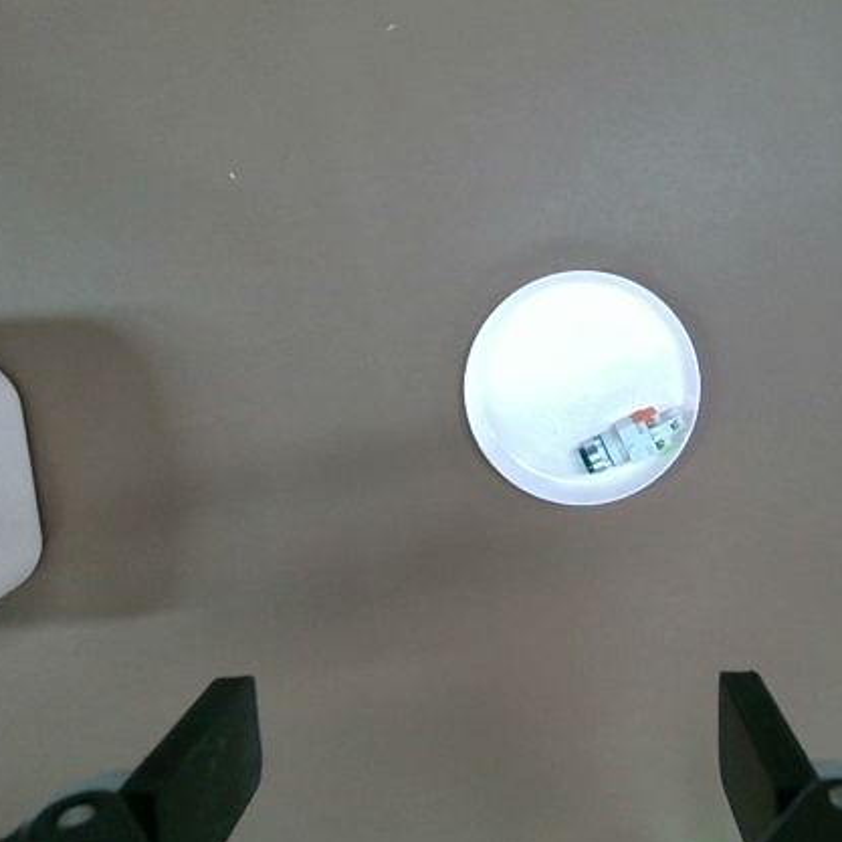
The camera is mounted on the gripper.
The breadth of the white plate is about 18.5 centimetres.
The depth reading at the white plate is 62.0 centimetres.
